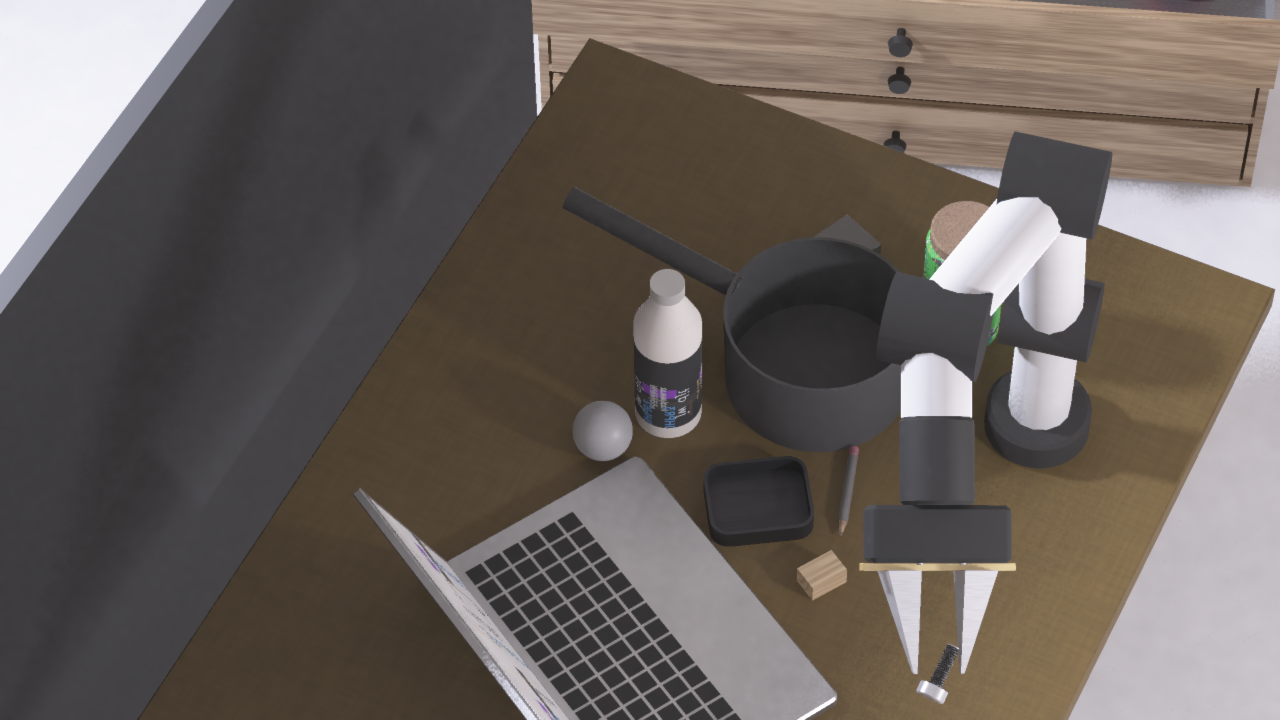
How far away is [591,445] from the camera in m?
3.267

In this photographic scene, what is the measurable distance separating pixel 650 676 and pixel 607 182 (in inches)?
21.64

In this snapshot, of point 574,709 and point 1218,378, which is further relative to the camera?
point 1218,378

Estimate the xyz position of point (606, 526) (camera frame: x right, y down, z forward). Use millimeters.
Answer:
(-29, 145, 3245)

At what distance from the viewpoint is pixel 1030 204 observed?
287.2cm

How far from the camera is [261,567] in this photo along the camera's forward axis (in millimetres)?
3238

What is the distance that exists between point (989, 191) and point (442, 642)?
0.697 meters

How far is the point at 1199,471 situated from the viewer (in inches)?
167.09

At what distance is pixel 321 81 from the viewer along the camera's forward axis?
3.199m

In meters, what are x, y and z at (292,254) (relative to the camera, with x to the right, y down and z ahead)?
(-0.305, -0.093, 3.281)

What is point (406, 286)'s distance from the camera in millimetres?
3579

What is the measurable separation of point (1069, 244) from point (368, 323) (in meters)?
0.821

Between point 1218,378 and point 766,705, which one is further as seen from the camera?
point 1218,378

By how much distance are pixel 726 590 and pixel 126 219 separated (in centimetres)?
62.9

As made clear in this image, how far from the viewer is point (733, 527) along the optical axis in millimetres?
3254

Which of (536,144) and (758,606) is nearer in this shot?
(758,606)

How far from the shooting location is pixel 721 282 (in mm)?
3301
